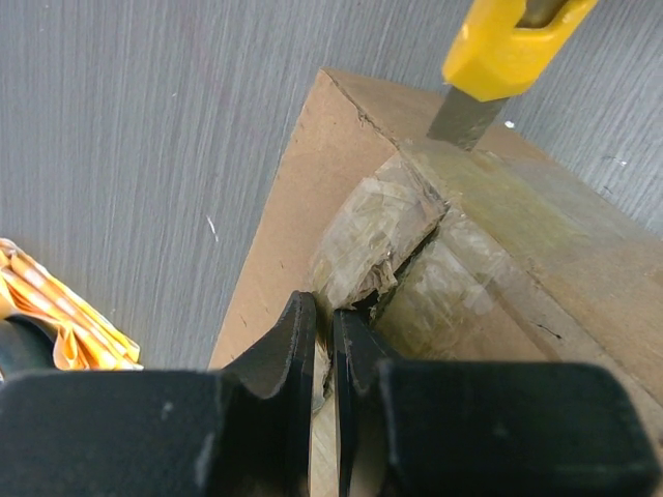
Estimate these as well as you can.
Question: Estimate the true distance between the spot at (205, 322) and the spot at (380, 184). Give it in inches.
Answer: They're about 12.1 in apart.

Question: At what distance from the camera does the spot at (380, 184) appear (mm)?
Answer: It's roughly 116 mm from the lens.

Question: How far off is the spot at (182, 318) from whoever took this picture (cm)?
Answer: 39.2 cm from the camera.

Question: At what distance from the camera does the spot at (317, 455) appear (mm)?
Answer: Somewhere near 149 mm.

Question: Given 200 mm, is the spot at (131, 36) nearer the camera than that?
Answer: no

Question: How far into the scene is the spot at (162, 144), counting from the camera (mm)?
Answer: Around 344 mm.

